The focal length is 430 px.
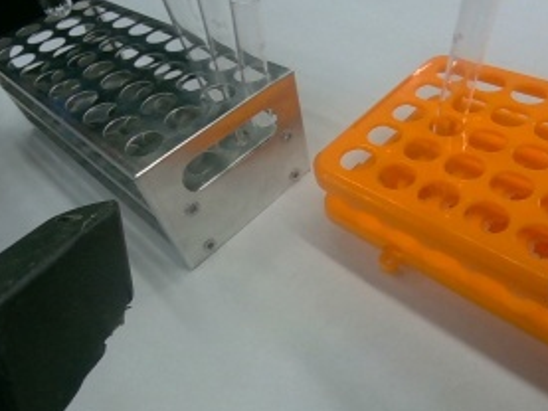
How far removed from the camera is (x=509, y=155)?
0.627 feet

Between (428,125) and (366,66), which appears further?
(366,66)

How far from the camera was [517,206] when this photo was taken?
170mm

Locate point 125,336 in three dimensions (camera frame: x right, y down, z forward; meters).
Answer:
(-0.076, 0.068, 0.227)

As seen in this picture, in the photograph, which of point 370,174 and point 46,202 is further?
point 46,202

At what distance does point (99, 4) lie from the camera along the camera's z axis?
35.7cm

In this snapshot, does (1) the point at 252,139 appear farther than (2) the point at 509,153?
Yes

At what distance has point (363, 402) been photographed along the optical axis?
7.05 inches

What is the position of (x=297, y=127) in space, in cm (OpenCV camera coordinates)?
(1.5, -4.6, 25.6)

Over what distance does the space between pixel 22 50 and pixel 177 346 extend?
0.806ft

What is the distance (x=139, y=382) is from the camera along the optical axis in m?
0.21

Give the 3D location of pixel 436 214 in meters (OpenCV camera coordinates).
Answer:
(0.069, 0.004, 0.177)

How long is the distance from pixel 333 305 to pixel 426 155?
0.291ft

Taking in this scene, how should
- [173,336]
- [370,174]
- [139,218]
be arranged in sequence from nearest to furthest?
1. [370,174]
2. [173,336]
3. [139,218]

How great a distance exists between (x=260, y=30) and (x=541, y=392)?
8.24 inches

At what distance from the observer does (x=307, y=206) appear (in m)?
0.26

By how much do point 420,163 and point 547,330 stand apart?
0.09 metres

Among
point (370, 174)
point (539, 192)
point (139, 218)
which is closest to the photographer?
point (539, 192)

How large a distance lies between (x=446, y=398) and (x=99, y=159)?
21.6 cm

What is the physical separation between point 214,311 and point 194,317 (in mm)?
11

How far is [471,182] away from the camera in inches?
7.23

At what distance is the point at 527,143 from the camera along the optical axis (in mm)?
194

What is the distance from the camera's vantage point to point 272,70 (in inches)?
9.31
